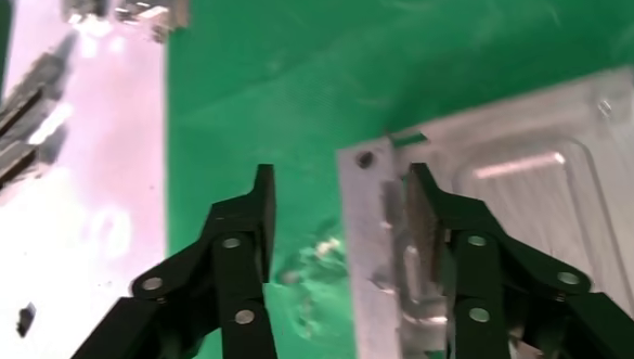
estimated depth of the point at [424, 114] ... 214mm
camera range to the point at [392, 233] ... 190mm
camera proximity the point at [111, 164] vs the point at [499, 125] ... The point at [499, 125]
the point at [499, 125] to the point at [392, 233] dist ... 63mm
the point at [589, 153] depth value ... 175mm
